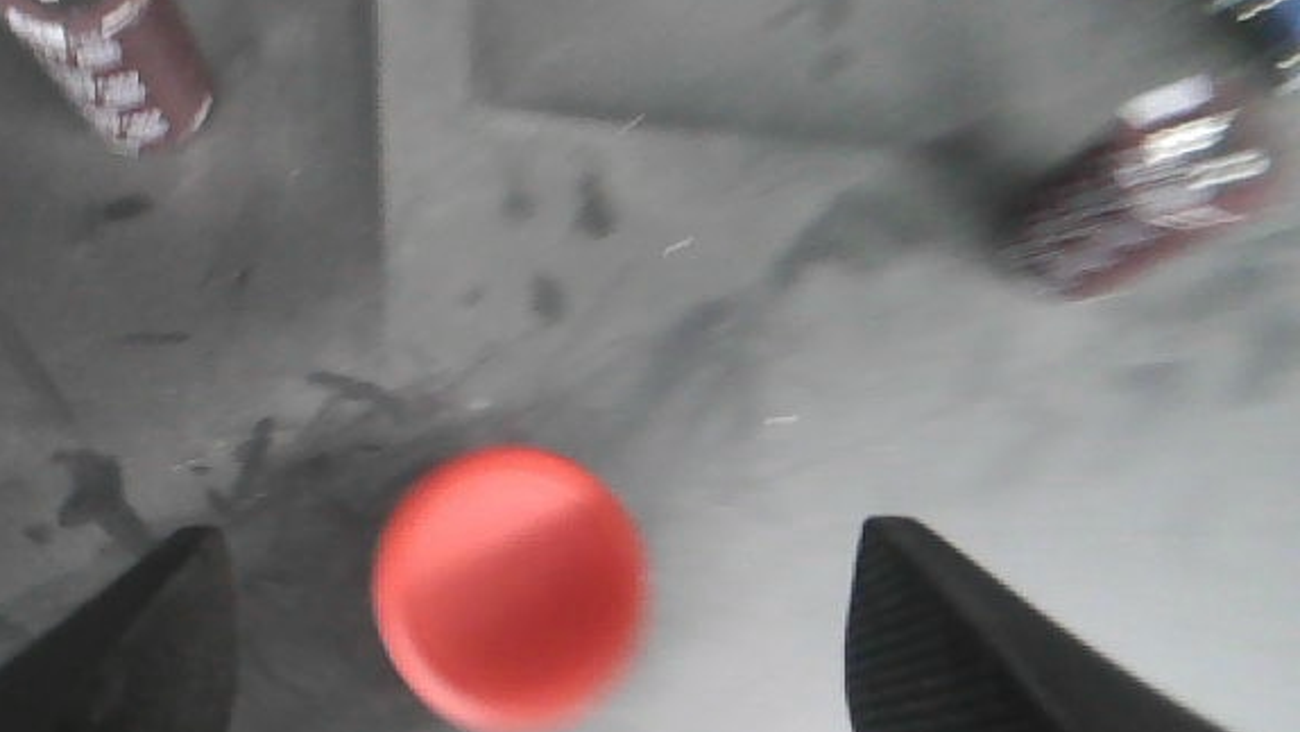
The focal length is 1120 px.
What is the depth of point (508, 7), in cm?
27.3
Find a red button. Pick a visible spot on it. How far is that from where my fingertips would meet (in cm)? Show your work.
Where the fingertips would meet: at (552, 597), depth ≈ 12.0 cm
Red button: at (512, 558), depth ≈ 16.0 cm
Ahead = object depth − fingertip depth = 16.0 − 12.0 = 4.0 cm
Right of the fingertips ≈ -0.6 cm
Down from the fingertips ≈ 0.4 cm
Total distance = √(ahead² + right² + down²) = √(4.0² + (-0.6)² + 0.4²) = 4.1 cm
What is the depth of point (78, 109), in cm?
25.8
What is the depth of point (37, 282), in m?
0.246
